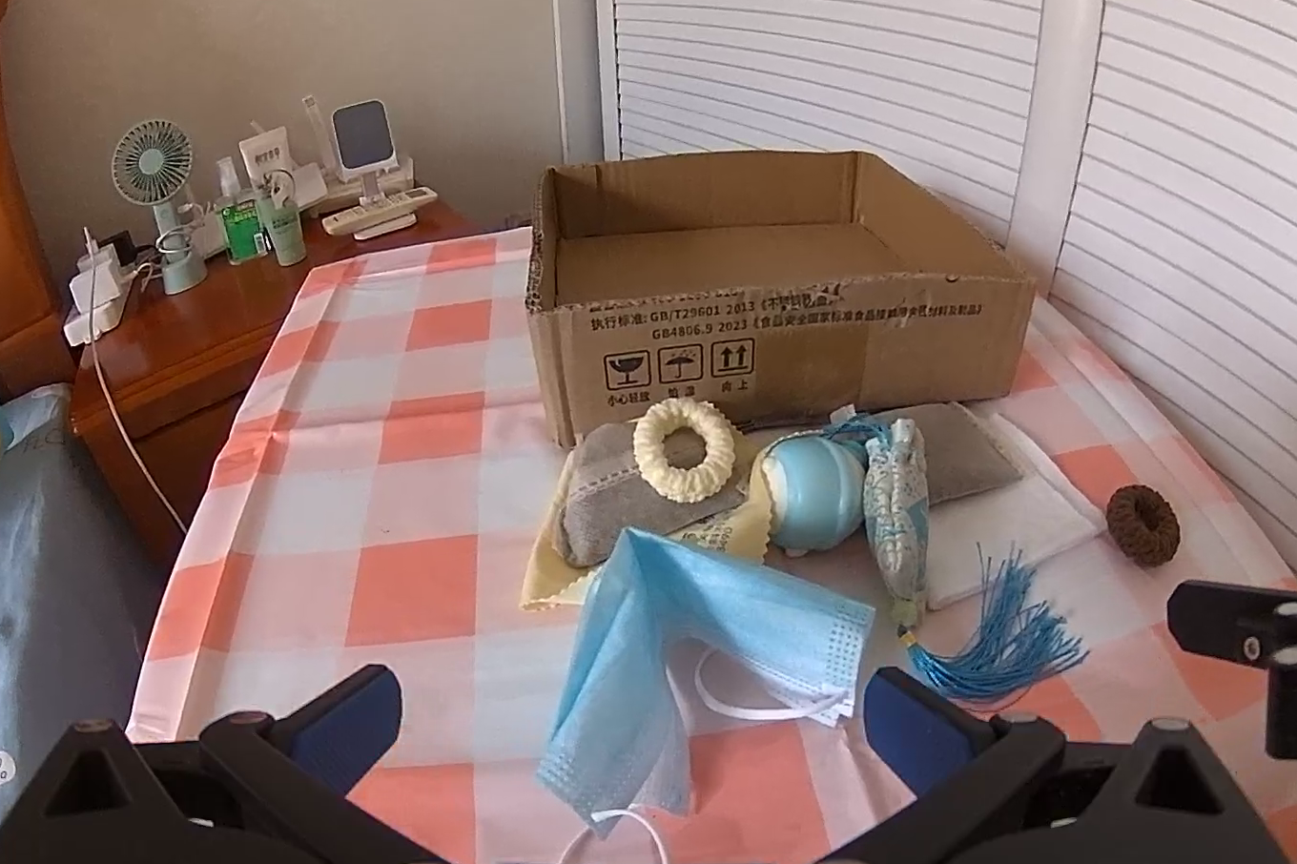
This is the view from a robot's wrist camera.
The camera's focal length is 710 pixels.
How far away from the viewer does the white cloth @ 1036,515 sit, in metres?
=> 0.29
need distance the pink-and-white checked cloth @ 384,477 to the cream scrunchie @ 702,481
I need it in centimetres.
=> 16
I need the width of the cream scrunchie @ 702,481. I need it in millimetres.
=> 42
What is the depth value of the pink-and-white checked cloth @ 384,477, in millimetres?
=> 344
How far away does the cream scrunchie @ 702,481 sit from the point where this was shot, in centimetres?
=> 28
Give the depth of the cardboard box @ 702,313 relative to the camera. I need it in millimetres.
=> 303
